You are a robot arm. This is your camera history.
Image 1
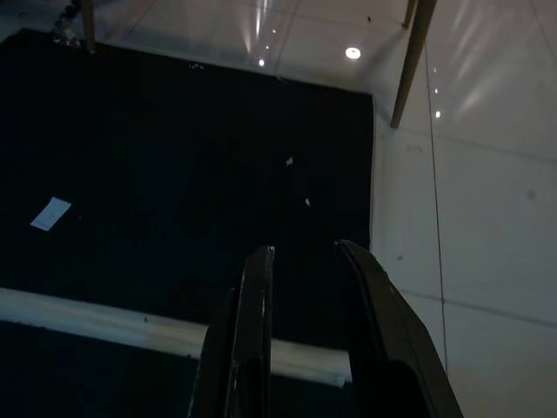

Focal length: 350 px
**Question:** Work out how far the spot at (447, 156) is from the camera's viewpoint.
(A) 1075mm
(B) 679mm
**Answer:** A

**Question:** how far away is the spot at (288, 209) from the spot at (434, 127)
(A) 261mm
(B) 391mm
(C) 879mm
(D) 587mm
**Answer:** D

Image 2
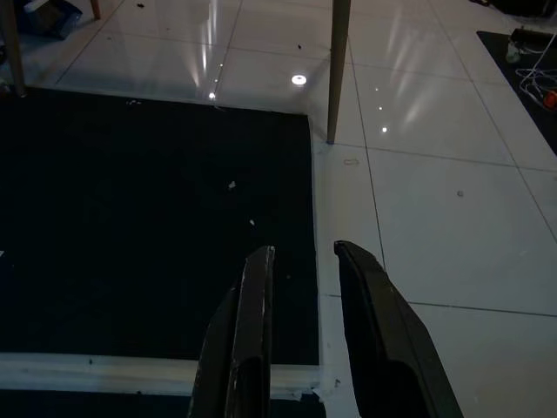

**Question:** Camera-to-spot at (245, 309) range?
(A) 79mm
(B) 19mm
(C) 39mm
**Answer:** A

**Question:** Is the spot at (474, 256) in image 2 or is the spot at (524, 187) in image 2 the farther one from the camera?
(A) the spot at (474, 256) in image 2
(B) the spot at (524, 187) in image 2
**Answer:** B

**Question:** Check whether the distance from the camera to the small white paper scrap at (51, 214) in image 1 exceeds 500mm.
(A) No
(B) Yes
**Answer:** B

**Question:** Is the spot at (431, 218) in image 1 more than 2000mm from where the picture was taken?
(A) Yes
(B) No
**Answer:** B

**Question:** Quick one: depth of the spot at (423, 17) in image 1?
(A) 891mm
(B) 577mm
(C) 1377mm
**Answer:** A

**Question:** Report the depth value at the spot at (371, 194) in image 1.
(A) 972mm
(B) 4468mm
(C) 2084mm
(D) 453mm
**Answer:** A

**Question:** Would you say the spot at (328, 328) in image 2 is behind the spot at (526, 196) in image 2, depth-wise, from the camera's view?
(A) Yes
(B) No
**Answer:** B

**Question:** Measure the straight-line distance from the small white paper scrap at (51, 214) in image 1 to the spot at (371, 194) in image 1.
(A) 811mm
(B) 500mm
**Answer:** A

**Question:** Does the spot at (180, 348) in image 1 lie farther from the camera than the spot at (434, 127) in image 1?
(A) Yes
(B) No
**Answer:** B

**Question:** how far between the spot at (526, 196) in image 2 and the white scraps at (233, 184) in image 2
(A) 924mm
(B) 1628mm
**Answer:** A

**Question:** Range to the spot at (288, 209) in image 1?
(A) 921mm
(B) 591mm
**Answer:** A

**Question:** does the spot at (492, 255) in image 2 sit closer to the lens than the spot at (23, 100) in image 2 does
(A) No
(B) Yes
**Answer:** B

